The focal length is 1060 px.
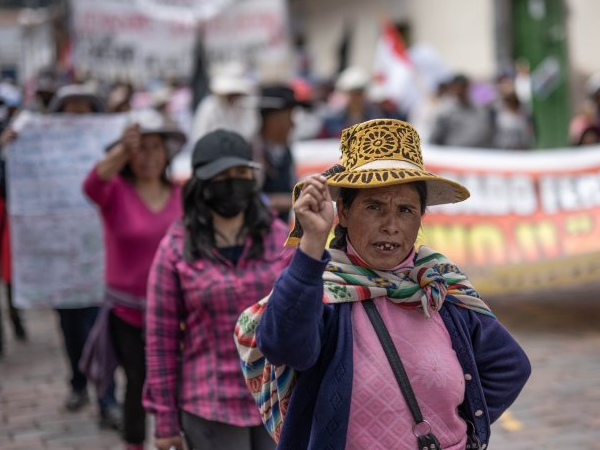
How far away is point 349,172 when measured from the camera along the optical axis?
112 inches

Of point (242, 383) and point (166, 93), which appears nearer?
point (242, 383)

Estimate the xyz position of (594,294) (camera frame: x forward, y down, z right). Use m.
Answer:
(9.98, 0.65, 2.77)

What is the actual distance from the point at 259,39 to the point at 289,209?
485 centimetres

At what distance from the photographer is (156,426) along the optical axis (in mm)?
4105

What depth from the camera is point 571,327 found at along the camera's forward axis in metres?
8.68

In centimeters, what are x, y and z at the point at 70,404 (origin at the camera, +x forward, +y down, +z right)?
(692, 117, -149)

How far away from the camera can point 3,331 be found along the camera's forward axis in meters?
8.91

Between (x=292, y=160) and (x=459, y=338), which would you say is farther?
(x=292, y=160)

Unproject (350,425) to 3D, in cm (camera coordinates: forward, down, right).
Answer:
(277, 52, 13)

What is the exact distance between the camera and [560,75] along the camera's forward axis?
638 inches

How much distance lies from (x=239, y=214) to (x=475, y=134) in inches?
300

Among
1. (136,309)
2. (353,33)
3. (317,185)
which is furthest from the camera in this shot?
(353,33)

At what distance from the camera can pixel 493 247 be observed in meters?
9.08

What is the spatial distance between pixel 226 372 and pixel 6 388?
3.98 meters

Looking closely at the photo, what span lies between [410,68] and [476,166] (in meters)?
6.33

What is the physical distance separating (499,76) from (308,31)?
14.5 metres

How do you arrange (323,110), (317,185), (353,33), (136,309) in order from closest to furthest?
(317,185), (136,309), (323,110), (353,33)

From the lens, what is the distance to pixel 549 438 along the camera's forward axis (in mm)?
5974

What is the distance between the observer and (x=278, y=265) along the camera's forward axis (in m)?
4.20

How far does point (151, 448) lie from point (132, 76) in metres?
5.83

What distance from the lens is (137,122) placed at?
17.8 feet
